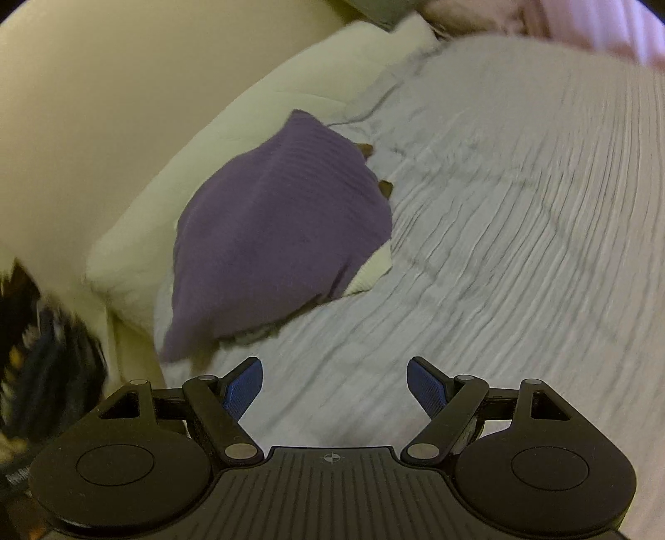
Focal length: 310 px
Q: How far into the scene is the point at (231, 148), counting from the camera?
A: 67.2 cm from the camera.
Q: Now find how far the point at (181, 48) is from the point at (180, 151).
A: Looks like 31.8 cm.
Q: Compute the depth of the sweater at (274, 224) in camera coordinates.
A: Its depth is about 40.7 cm.
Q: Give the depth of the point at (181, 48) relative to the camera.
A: About 58.2 cm from the camera.
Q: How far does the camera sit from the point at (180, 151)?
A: The camera is 70.3 cm from the point at (180, 151).
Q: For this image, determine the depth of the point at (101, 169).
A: Its depth is about 59.8 cm.
